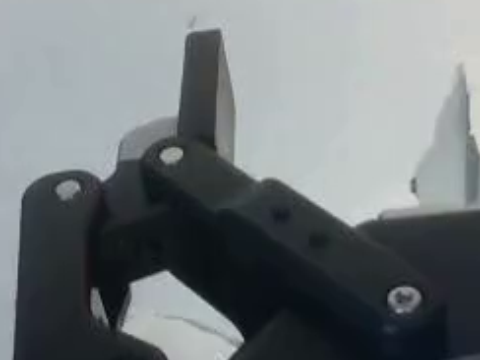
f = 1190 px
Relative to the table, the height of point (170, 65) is 0 mm.
